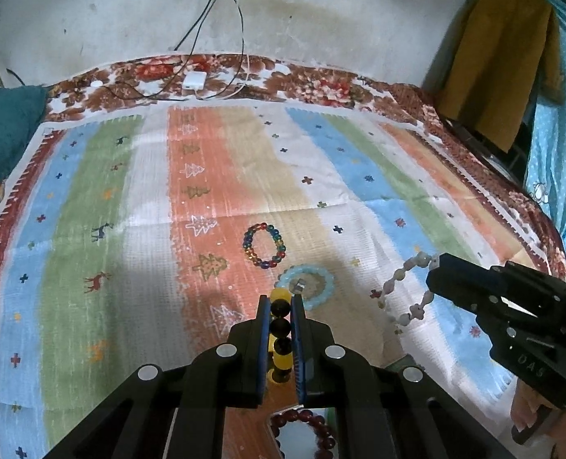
The range from the camera to point (159, 300) is 241 mm.
The distance from the camera to point (130, 250) comes out to 273 mm.
The range from the camera to point (163, 324) is 225 mm.
The scene depth at point (281, 269) is 307 mm.
Depth-wise, of point (339, 272) and point (142, 348), the nearer is point (142, 348).
Point (372, 83) lies at roughly 974 mm from the camera.
The real-world distance between point (339, 272) and point (281, 269) is approximately 79 mm.
